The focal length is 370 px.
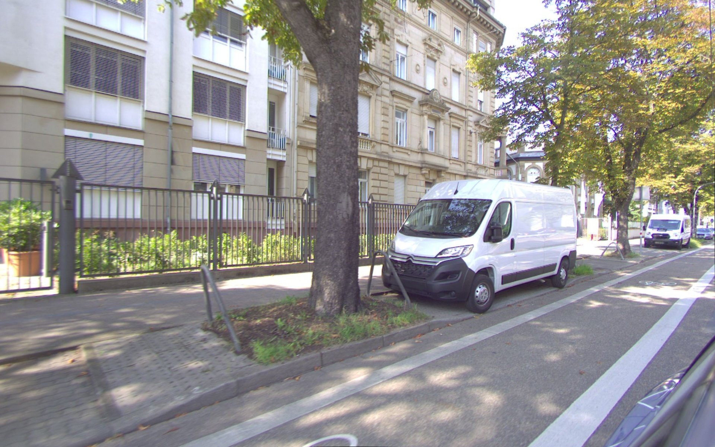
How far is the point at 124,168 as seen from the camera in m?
12.4

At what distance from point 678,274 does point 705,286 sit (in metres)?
2.53

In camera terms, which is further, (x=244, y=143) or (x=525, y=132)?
(x=244, y=143)

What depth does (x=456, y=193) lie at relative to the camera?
7.60 m

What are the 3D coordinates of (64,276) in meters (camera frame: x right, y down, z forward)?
(-5.14, 0.99, 6.61)

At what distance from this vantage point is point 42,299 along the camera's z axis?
20.0 feet

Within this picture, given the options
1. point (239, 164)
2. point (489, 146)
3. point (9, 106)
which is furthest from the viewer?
point (489, 146)

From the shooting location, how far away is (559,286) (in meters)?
9.22

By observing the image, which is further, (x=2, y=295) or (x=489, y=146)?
(x=489, y=146)

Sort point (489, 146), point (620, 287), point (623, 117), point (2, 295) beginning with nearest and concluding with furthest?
point (2, 295)
point (620, 287)
point (623, 117)
point (489, 146)

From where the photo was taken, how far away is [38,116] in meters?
10.8

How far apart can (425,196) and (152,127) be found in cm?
1009

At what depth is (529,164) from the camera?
37906 mm

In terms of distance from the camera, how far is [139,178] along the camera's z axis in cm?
1266

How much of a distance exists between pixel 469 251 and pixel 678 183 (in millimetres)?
32872

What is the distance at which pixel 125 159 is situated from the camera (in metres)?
12.4

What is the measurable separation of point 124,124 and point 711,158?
45093mm

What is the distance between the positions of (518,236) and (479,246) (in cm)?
138

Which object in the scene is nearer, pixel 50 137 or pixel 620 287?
pixel 620 287

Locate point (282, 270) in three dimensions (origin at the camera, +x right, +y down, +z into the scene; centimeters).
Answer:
(-181, 128, 954)

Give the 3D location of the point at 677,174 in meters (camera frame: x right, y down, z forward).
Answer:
(26.89, -3.57, 30.58)

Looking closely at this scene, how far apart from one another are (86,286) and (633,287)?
39.1 ft

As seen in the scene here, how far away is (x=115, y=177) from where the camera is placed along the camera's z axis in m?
12.2
